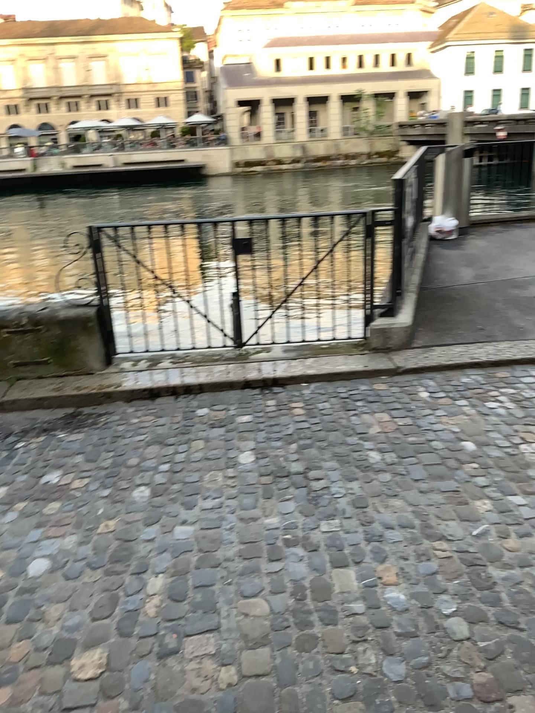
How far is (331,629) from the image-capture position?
1918 millimetres

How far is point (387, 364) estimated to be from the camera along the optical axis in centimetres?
422

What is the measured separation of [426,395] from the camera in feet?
12.2

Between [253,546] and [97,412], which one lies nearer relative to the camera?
[253,546]

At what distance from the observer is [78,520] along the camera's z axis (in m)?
2.65

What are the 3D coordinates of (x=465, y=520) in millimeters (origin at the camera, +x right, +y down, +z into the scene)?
(805, 681, 2434)

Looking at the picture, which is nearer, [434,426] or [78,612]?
[78,612]

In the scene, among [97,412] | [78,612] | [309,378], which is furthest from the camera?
[309,378]

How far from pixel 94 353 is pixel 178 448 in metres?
1.41

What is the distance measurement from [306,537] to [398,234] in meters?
2.81

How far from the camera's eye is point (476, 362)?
413 centimetres

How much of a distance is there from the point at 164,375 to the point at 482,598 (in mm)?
2744

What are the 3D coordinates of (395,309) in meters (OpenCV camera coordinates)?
(0.99, -0.35, 4.64)

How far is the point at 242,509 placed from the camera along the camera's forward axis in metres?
2.63

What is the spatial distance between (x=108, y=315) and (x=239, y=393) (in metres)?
1.23

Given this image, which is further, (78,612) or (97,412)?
(97,412)

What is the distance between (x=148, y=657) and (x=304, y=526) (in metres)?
0.84

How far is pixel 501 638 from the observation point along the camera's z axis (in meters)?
1.84

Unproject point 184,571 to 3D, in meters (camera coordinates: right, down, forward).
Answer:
(-0.32, 0.82, 2.25)

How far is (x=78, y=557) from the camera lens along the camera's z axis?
239 centimetres

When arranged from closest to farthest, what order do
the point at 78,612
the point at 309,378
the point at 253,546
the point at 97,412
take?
the point at 78,612 < the point at 253,546 < the point at 97,412 < the point at 309,378

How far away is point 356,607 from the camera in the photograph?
2004 millimetres

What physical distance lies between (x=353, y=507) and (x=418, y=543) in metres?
0.35
